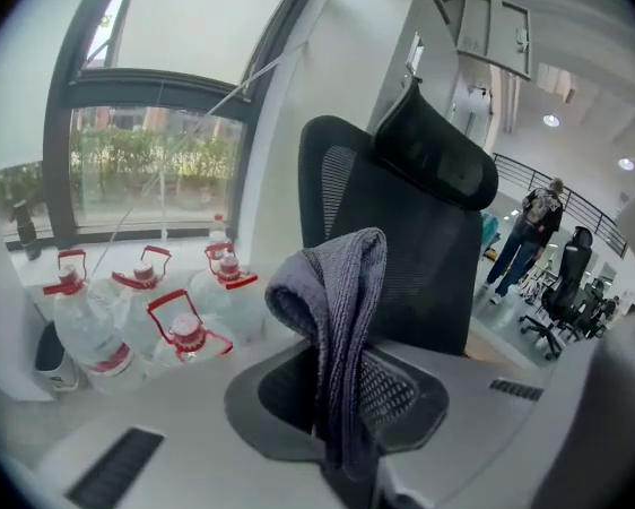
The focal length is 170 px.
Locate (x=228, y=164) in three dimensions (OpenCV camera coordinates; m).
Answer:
(-0.470, -0.465, 0.791)

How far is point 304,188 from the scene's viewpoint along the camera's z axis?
206mm

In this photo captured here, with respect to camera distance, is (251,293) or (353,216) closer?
(353,216)

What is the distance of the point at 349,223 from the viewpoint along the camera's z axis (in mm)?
238

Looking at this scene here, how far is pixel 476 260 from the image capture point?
359mm

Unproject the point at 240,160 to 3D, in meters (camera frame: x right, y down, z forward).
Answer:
(-0.396, -0.472, 0.769)

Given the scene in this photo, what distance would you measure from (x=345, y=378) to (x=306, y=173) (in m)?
0.21

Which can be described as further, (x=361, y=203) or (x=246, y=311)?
(x=246, y=311)

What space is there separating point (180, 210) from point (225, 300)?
0.61 meters

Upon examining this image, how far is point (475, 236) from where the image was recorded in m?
0.36

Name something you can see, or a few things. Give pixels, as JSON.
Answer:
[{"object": "folded grey cloth", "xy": [338, 313]}]

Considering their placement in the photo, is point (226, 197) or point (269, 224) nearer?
point (269, 224)

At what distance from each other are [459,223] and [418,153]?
23.0 cm

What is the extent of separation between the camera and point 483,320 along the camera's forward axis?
115.2 cm

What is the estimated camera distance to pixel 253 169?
694 millimetres

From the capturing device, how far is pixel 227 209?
0.91 metres

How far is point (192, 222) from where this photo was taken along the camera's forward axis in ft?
2.71
